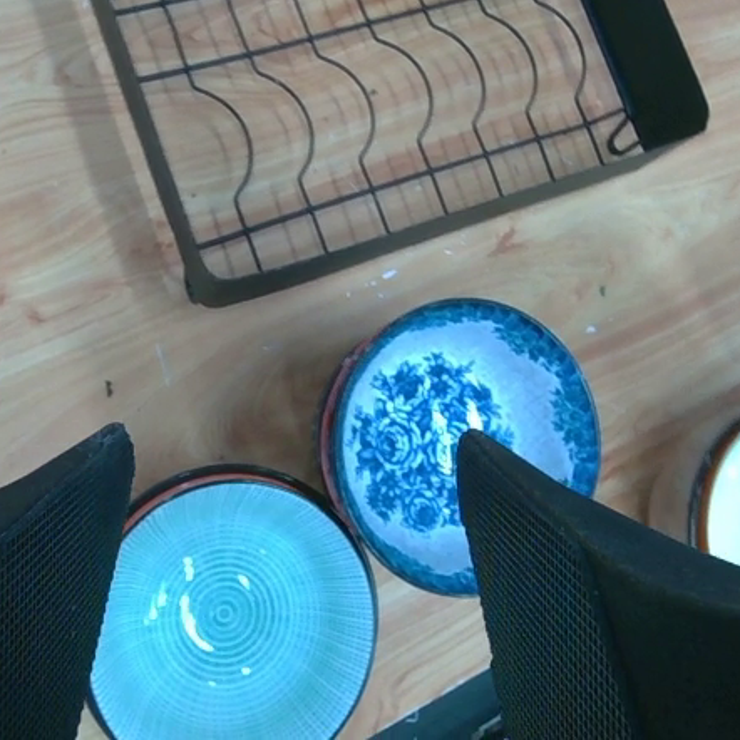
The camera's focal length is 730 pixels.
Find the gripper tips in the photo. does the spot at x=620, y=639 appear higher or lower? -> lower
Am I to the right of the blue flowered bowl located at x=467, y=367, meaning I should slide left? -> no
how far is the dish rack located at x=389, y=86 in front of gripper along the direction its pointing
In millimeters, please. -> 301 millimeters
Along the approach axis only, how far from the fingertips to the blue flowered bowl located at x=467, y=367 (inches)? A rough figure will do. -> 5 inches
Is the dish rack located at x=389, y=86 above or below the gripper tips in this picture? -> above
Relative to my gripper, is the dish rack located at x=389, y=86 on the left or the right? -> right
